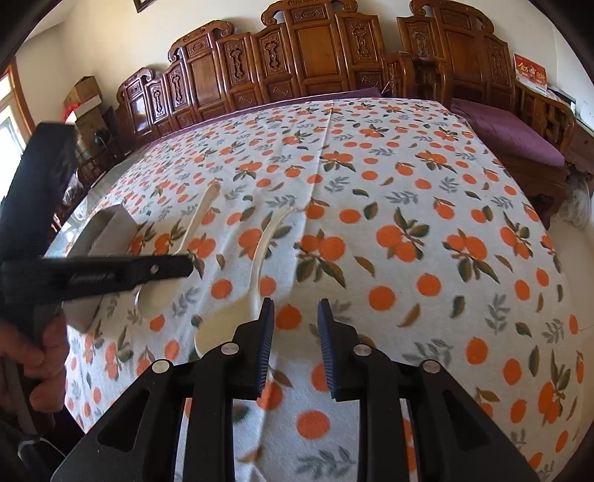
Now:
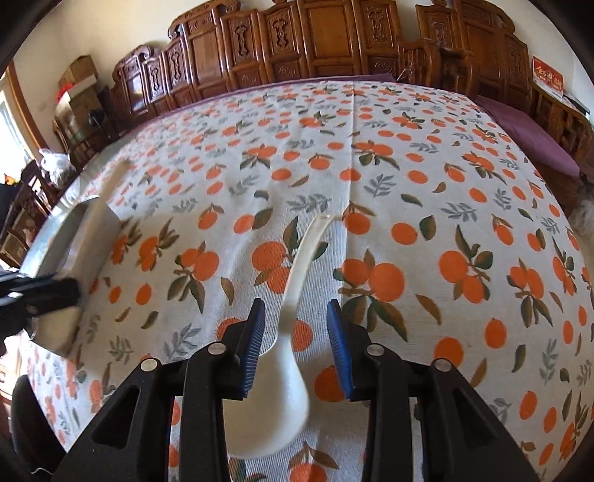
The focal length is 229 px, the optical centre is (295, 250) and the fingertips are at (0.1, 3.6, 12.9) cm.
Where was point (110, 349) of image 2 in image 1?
[128, 315]
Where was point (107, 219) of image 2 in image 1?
[127, 221]
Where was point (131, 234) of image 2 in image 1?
[147, 233]
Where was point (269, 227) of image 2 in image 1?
[252, 219]
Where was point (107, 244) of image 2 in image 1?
[126, 243]
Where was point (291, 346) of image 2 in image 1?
[258, 292]
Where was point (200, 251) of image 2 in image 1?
[202, 239]
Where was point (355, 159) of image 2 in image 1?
[320, 167]
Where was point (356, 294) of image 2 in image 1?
[308, 257]
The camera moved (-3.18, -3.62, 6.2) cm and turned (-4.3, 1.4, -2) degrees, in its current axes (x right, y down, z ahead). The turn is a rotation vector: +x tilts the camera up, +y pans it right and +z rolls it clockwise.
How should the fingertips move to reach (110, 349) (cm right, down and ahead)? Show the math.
Same point in image 1: (128, 315)
Lens distortion: too large to triangulate
Depth ≈ 14.2 cm
Right of the camera ≈ -16.8 cm
Down from the camera ≈ 9.0 cm
From the fingertips = (right, down, depth) - fingertips = (-16.8, 9.0, 14.2) - (0.1, 3.6, 12.9) = (-16.9, 5.4, 1.3) cm
Between the fingers? no
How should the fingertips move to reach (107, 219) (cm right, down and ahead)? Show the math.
Same point in image 1: (127, 221)
Lens distortion: large, but it mostly cancels out here
With the camera's turn undone = (127, 221) rotated by (4.3, -1.4, 2) degrees = (117, 196)
Disparity in y = 196 - 219 = -23 px
Pixels from centre = 196 - 250 = -54 px
Depth = (focal length × move down - pixels from centre × move ahead) / disparity = (229 × (-3.62) - (-54) × 6.2) / (-23) = (-828.98 - (-334.8)) / (-23) = -494.18 / (-23) = 21.5 cm
Right of the camera ≈ -23.8 cm
Down from the camera ≈ -3.9 cm
From the fingertips = (right, down, depth) - fingertips = (-23.8, -3.9, 21.5) - (0.1, 3.6, 12.9) = (-23.9, -7.5, 8.6) cm
Between the fingers? no
